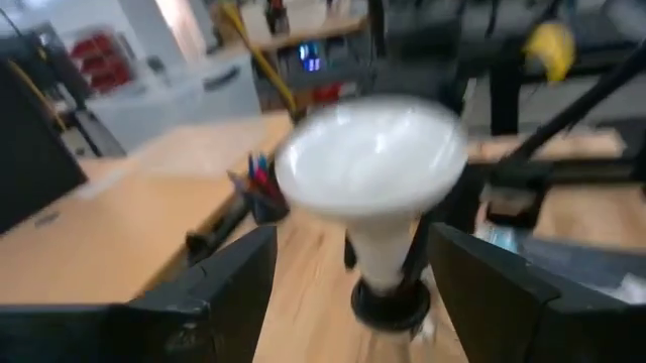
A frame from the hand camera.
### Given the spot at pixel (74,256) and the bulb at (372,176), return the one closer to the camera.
the bulb at (372,176)

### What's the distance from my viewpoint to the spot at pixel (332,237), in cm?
Roughly 60.4 centimeters from the viewpoint.

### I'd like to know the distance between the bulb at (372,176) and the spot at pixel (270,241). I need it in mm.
Around 64 millimeters.

